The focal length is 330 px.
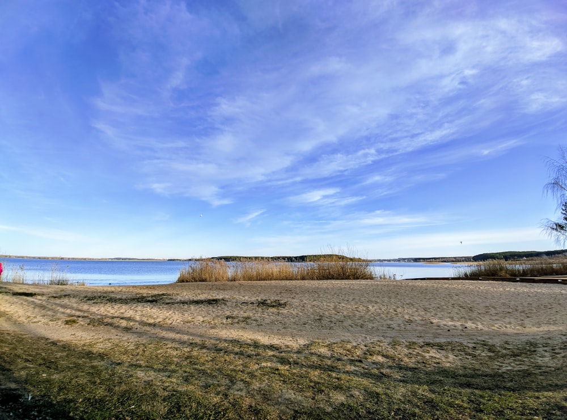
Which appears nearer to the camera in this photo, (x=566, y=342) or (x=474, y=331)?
(x=566, y=342)

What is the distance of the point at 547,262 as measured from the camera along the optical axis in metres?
22.7

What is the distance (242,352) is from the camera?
4703 mm

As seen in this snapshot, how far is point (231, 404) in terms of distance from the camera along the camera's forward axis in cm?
291

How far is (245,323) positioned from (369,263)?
12.5 meters

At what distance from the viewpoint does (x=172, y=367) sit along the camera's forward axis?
3.96 metres

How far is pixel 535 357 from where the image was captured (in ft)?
14.9

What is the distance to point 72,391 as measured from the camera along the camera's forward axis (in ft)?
10.2

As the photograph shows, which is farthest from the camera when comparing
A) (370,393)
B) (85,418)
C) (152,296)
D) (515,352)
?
(152,296)

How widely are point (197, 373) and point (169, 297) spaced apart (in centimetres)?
720

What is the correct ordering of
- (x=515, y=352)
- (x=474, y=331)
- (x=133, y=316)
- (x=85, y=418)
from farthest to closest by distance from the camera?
(x=133, y=316) → (x=474, y=331) → (x=515, y=352) → (x=85, y=418)

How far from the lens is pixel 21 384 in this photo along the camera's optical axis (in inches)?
128

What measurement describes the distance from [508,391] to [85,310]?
8.82 metres

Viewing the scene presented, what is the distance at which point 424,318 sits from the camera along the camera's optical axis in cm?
755

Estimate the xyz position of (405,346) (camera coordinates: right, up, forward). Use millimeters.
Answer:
(1947, -2168, 5258)

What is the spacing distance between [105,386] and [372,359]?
3.26 m

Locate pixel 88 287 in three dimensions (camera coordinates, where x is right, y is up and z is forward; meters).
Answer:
(-8.12, -3.20, 13.71)

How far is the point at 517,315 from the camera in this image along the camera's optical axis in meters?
7.91

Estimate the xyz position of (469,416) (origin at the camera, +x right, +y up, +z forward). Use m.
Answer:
(1.53, -1.71, 2.72)

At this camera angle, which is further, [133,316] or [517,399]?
[133,316]

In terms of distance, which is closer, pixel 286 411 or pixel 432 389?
pixel 286 411

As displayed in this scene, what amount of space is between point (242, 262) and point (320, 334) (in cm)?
1243

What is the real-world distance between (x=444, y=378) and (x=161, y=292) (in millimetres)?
10443
